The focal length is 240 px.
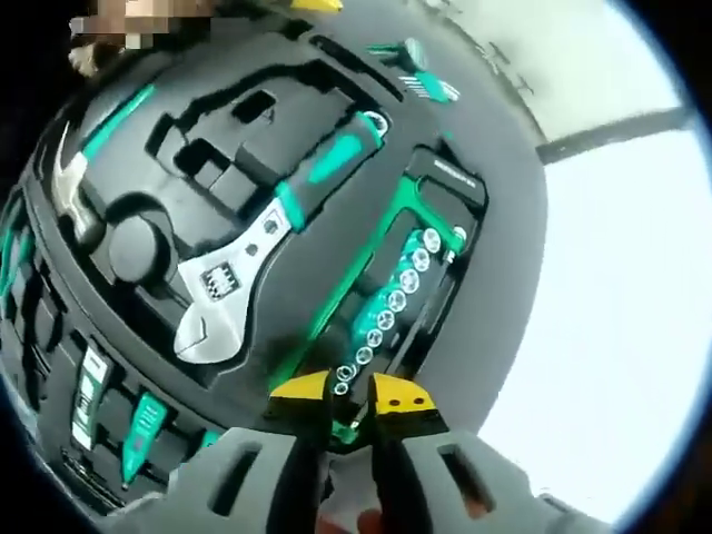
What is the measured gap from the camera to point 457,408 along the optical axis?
215 mm

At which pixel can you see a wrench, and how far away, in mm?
(261, 250), 114 mm

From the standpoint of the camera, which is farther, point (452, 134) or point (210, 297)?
point (452, 134)

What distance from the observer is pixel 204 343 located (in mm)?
95

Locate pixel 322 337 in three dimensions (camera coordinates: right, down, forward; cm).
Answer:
(-1.7, 3.9, 12.4)

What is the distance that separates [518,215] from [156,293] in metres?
0.445

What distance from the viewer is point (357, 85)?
14.4 centimetres

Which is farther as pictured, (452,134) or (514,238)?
(514,238)

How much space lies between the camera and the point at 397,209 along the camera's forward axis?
15.8 centimetres

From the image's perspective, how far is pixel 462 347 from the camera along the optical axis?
218mm

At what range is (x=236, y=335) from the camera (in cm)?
10.3

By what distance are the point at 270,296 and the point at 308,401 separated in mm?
56

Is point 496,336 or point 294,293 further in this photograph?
point 496,336

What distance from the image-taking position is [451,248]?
0.585 ft

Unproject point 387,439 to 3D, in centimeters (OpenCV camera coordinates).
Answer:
(1.1, 5.4, 5.8)

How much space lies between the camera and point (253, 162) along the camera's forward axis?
113 mm

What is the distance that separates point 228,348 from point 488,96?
23.00 inches

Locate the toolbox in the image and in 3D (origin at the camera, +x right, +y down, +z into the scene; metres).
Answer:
[200,145], at (-0.095, -0.075, 0.110)

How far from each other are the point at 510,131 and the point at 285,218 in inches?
19.94
